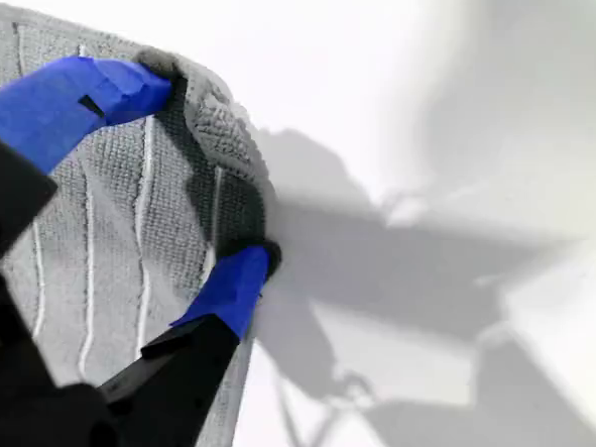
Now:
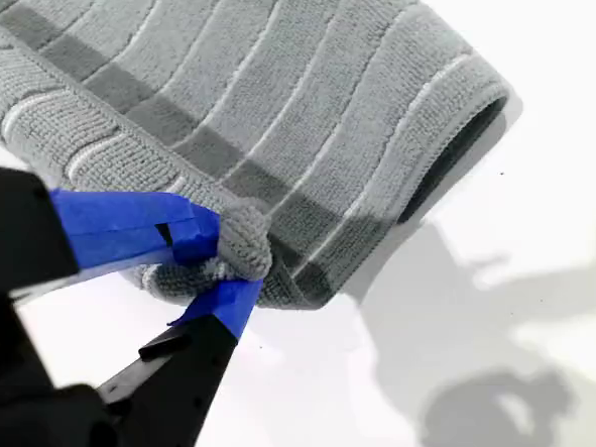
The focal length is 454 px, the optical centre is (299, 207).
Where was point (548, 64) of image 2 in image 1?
out of view
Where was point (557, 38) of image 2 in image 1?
out of view
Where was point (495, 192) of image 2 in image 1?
out of view
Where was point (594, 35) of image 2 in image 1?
out of view
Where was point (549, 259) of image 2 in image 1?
out of view
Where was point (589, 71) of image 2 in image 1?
out of view
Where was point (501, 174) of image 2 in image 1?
out of view
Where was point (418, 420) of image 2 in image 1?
out of view
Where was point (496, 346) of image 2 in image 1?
out of view
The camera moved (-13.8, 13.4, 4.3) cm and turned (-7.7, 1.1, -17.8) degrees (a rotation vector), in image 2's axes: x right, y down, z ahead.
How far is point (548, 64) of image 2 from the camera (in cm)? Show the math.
In image 1: out of view, so can't triangulate
Depth ≈ 15.0 cm
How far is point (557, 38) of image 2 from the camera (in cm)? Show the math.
In image 1: out of view, so can't triangulate
Depth ≈ 14.7 cm
